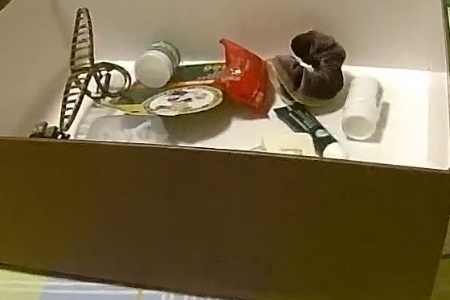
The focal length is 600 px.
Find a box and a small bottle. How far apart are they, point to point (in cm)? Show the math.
Box: pixel (202, 214), depth ≈ 30.0 cm
Small bottle: pixel (153, 69), depth ≈ 47.8 cm
Offset in the image plane ≈ 13.6 cm
Depth offset = 47.8 − 30.0 = 17.8 cm
Distance = √(offset in the image plane² + depth offset²) = √(13.6² + 17.8²) = 22.4 cm
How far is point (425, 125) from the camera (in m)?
0.44
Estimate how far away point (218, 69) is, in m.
0.50
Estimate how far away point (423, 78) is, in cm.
47.3
